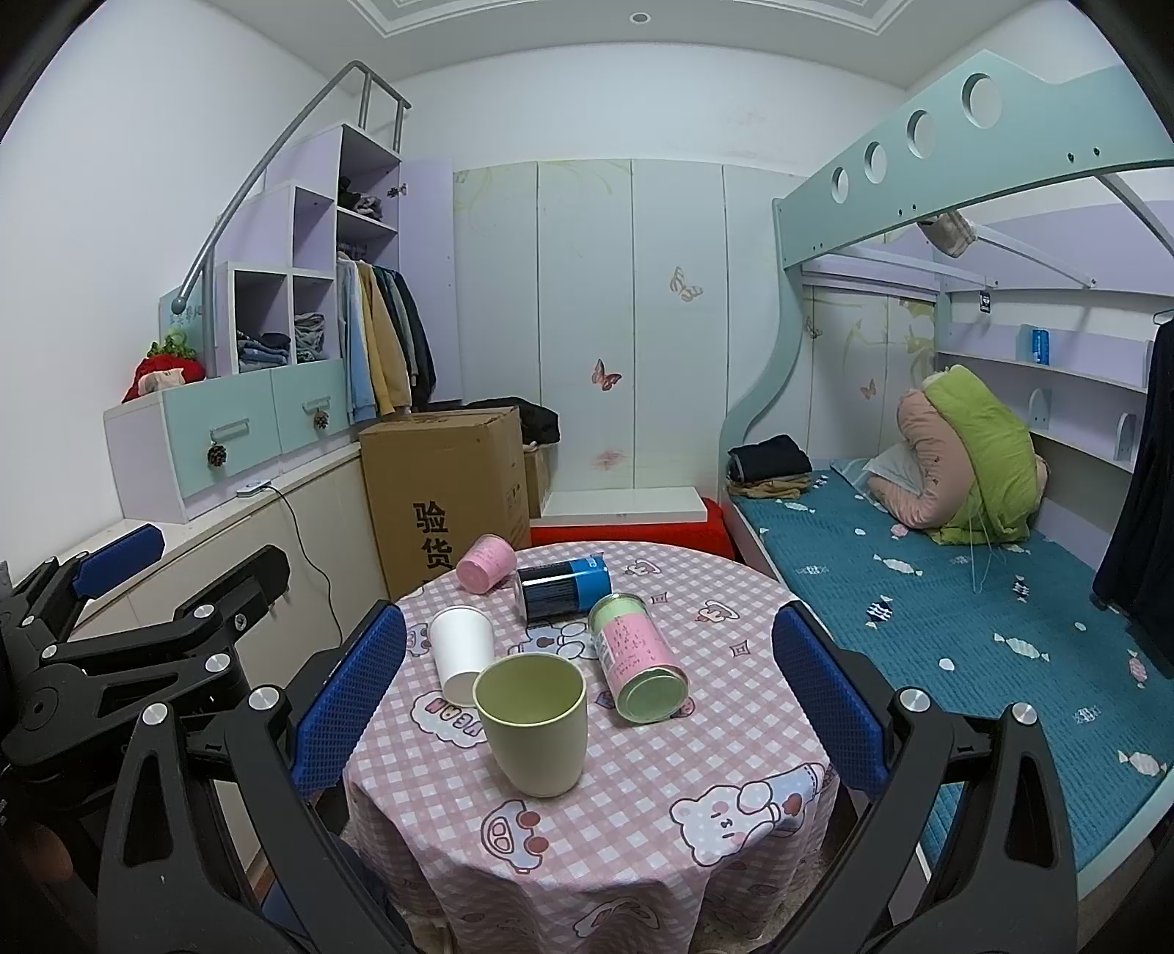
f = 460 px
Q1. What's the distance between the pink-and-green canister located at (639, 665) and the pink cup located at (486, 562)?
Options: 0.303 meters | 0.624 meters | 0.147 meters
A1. 0.303 meters

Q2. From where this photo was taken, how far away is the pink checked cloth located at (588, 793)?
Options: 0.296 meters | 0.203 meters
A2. 0.296 meters

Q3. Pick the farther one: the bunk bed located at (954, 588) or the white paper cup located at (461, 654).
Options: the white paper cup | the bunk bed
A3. the bunk bed

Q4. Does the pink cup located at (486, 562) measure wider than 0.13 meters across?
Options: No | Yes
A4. No

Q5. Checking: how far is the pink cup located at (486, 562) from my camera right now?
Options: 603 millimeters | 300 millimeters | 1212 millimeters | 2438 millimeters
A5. 603 millimeters

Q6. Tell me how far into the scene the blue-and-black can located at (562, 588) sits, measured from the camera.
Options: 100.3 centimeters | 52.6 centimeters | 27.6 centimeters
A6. 52.6 centimeters

